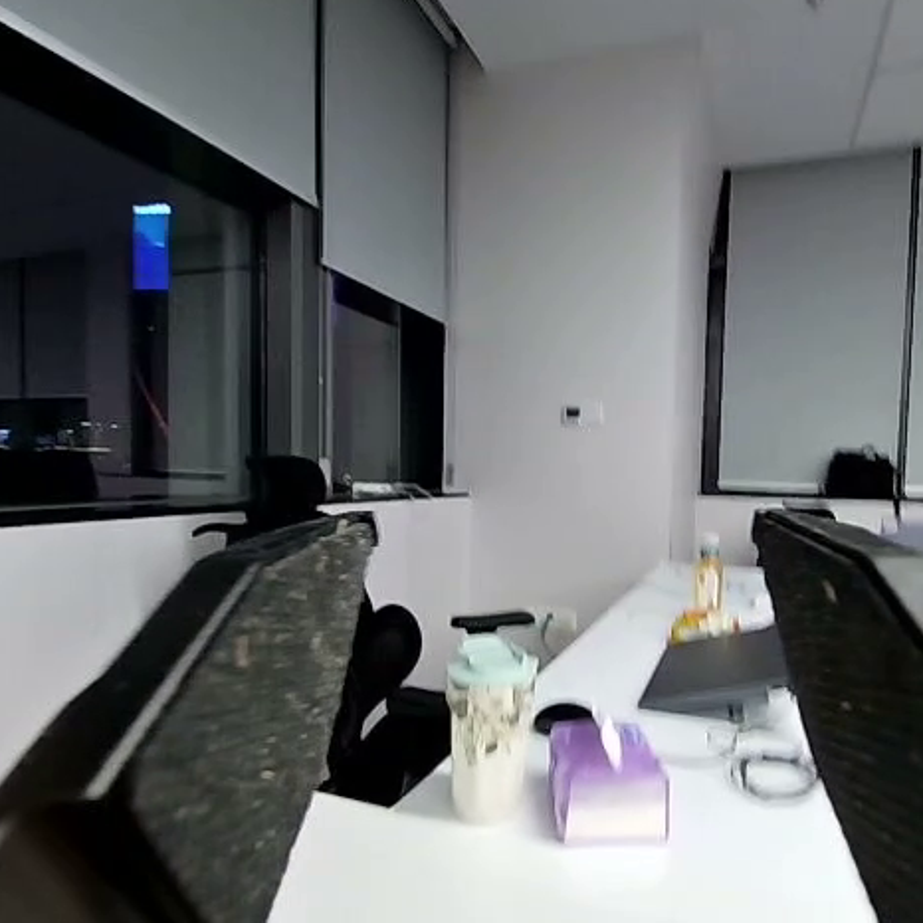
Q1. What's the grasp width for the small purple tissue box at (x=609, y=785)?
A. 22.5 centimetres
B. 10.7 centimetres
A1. B.

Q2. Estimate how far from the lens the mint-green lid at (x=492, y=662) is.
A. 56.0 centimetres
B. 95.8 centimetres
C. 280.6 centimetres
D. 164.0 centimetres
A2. A.

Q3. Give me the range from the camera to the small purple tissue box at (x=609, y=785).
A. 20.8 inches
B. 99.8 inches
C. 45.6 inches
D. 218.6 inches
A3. A.

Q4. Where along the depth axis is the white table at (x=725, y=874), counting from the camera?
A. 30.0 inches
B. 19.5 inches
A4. B.

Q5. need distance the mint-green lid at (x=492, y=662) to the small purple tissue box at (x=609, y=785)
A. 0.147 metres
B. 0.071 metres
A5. A.

